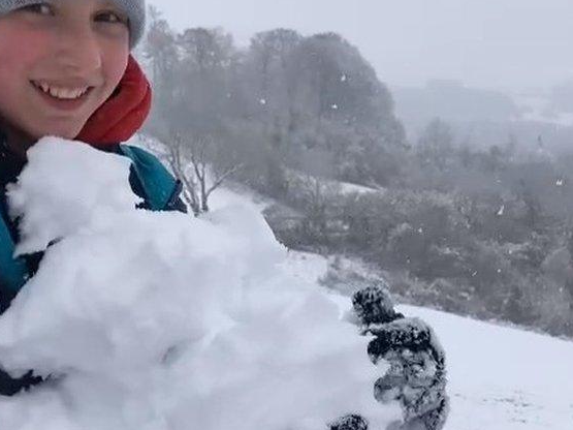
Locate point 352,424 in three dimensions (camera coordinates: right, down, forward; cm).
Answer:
(8, 26, 107)

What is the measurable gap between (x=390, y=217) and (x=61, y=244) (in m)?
35.6

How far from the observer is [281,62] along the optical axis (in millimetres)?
50931

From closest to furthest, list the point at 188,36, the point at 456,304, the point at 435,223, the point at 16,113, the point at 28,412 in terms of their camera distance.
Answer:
1. the point at 28,412
2. the point at 16,113
3. the point at 456,304
4. the point at 435,223
5. the point at 188,36

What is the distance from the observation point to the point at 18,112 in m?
1.21

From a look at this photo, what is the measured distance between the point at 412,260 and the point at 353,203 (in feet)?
13.9

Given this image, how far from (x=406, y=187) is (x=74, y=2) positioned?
44.2 metres

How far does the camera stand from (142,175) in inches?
60.5

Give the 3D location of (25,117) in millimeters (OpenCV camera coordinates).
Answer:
(-375, -140, 1215)

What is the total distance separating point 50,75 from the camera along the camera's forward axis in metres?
1.19

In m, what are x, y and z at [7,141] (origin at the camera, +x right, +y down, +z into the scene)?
(-0.40, -0.11, 1.23)

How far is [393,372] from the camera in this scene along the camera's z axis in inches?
49.9

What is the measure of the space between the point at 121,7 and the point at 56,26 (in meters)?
0.14

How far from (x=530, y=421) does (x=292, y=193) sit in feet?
80.2

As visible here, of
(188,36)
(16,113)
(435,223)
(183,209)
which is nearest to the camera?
(16,113)

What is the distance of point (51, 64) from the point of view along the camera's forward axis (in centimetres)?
118

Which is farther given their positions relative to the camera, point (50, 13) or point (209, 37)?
point (209, 37)

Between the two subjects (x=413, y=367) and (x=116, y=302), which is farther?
(x=413, y=367)

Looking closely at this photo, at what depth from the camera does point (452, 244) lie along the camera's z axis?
117 ft

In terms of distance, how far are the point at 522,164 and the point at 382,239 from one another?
22.2 meters

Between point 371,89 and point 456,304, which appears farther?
point 371,89

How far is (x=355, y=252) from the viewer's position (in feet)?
116

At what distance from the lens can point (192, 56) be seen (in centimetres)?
4593
